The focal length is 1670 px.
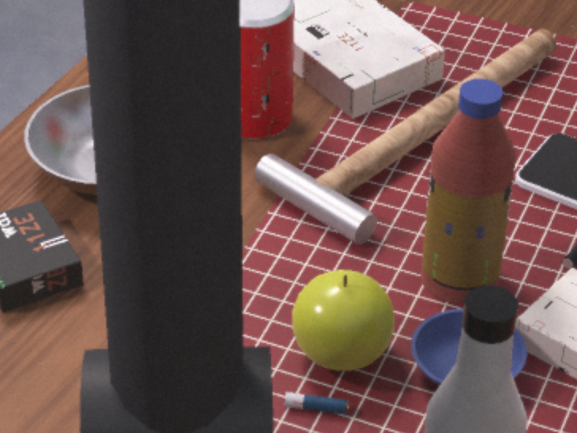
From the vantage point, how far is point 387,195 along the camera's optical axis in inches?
54.06

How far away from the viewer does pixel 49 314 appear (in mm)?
1262

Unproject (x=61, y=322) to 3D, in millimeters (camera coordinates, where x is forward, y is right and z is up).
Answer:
(1256, -172, -80)

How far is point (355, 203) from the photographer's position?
1328 millimetres

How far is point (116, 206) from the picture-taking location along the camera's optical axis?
2.928ft

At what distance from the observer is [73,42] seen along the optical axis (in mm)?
2933

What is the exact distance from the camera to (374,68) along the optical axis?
1.45 meters

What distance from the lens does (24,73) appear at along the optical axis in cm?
286.0

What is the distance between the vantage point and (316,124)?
4.746ft

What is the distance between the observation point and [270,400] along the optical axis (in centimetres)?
98.2

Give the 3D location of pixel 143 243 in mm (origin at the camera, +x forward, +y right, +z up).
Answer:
(896, -78, -14)
